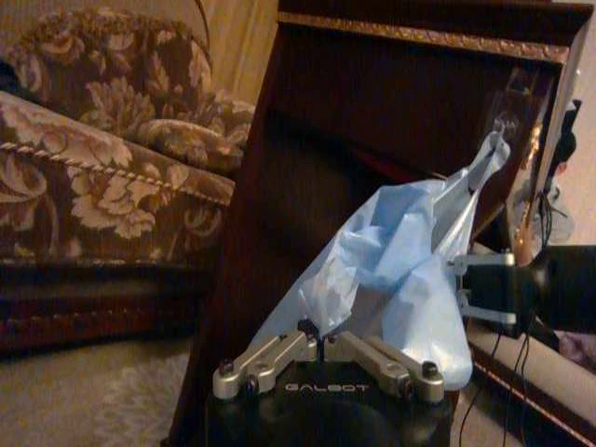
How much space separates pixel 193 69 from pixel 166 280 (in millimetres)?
946

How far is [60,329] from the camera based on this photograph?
763 mm

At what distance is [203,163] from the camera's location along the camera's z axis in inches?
43.73

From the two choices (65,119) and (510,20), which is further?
(65,119)

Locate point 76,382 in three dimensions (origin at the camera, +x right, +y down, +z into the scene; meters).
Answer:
(-0.586, 0.304, 0.787)

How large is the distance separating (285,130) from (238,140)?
825mm

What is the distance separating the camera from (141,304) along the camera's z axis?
91.6cm

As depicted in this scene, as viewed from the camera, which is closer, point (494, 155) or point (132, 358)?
point (494, 155)

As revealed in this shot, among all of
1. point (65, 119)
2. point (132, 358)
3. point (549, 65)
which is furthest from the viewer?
point (132, 358)

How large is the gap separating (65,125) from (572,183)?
2889 millimetres

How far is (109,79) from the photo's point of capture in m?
1.20

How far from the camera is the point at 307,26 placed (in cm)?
54.0

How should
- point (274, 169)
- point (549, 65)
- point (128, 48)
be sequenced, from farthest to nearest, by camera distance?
point (128, 48) > point (274, 169) > point (549, 65)

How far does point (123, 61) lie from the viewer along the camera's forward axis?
4.082 ft

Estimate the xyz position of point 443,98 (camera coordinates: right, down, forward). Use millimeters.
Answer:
(193, -131, 407)

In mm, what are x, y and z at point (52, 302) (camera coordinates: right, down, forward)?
(-608, 138, 738)

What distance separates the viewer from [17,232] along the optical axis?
1.902 ft

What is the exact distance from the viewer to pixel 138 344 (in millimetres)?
976

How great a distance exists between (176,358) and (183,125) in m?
0.62

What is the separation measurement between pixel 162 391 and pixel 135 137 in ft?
2.43

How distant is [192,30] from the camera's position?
1.53m

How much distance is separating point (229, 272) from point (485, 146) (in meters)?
0.48

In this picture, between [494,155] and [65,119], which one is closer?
[494,155]
